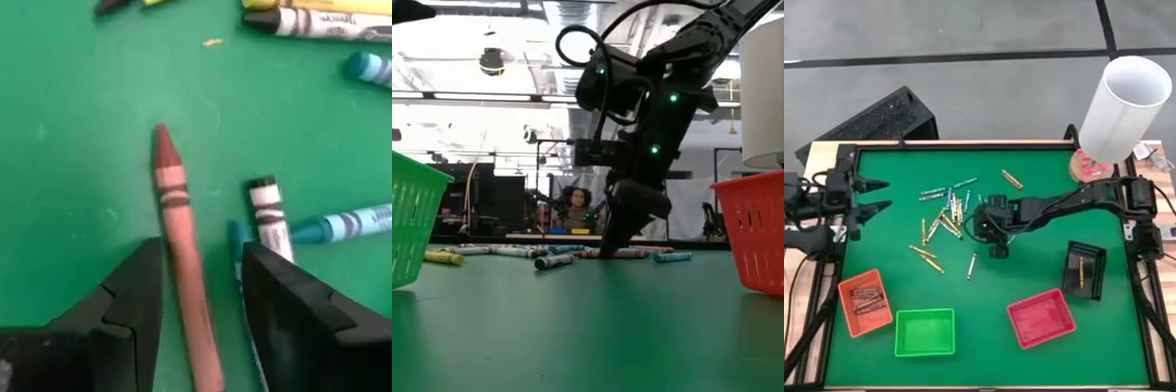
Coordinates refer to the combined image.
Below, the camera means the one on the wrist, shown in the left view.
1. Measure the sideways offset of the reddish-brown crayon at (x=179, y=231) from the jaws. I need it in centimeters. A rough figure will do. Return JSON. Count left as positive.
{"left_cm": 1}
2. depth from camera for the reddish-brown crayon at (x=179, y=231)
I need it in centimeters. A rough figure will do. Return JSON.
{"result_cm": 11}
